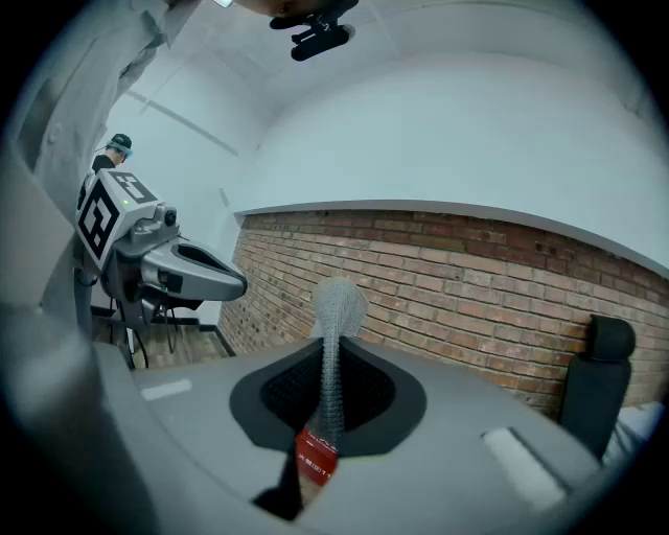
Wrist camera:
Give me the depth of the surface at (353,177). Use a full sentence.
The surface at (353,177) has a depth from the camera of 724 millimetres.

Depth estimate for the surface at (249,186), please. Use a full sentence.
From the lens, the surface at (249,186) is about 1480 millimetres away.

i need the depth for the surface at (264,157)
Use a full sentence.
The photo places the surface at (264,157) at a depth of 1471 millimetres.

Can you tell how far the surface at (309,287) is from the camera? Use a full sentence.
The surface at (309,287) lies at roughly 905 millimetres from the camera.

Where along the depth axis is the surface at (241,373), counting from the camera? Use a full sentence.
Relative to the camera, the surface at (241,373) sits at a depth of 52 millimetres.

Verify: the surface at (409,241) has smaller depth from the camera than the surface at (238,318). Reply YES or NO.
YES

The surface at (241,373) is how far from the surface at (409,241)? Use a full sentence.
Between the surface at (409,241) and the surface at (241,373), the distance is 724 millimetres.

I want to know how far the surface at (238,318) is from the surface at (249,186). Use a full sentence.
Taking depth into account, the surface at (238,318) and the surface at (249,186) are 1348 millimetres apart.

